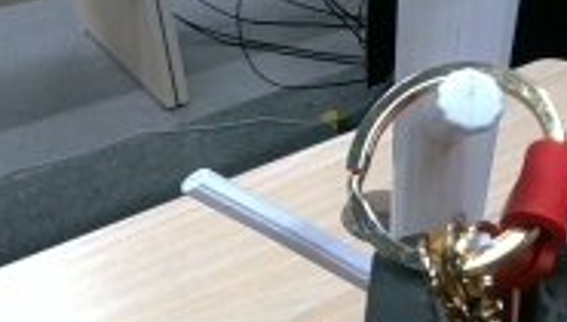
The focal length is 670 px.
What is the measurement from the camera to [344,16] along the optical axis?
221.6 cm

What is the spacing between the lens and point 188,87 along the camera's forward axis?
6.342 ft

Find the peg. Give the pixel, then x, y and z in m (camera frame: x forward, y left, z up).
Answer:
[467, 99], at (0.090, -0.025, 0.009)

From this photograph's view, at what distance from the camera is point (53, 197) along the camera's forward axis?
155.7 centimetres

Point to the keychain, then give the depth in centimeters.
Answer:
[470, 314], 8.9 centimeters

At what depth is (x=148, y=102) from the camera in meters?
1.881

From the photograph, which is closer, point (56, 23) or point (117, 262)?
point (117, 262)

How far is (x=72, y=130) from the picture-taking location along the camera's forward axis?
5.836 feet

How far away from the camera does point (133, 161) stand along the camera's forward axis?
5.451 feet

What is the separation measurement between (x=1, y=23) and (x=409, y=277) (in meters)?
2.400

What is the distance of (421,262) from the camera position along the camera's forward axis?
93 mm

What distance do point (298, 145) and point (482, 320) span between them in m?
1.593

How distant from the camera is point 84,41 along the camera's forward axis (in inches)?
85.74

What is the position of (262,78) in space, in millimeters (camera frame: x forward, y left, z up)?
(1963, 50, 228)

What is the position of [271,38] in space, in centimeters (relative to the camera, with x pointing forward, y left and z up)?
(216.6, 2.6, 37.3)

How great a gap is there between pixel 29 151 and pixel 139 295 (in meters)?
1.450

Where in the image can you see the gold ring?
[449, 164]

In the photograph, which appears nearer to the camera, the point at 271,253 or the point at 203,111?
the point at 271,253

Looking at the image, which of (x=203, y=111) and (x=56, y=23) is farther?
(x=56, y=23)

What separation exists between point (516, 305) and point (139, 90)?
6.216 feet
